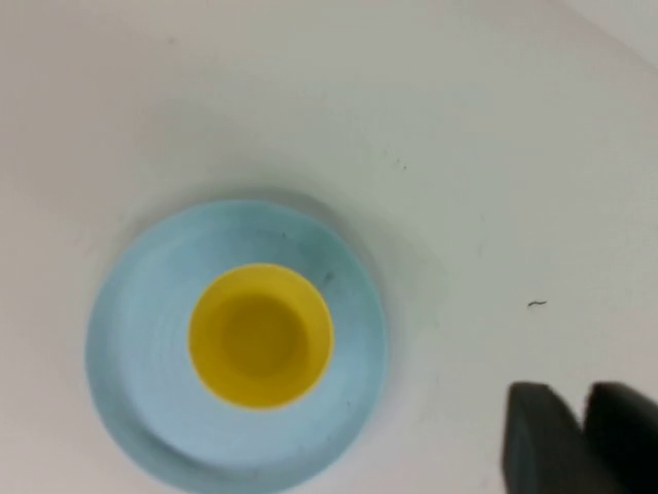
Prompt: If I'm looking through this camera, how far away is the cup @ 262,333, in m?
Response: 0.396 m

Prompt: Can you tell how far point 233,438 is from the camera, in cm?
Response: 40.6 cm

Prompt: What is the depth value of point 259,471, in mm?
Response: 404 mm

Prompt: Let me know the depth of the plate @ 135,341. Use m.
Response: 0.405 m

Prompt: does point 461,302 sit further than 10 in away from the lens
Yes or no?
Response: yes

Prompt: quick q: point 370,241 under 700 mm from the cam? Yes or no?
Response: yes

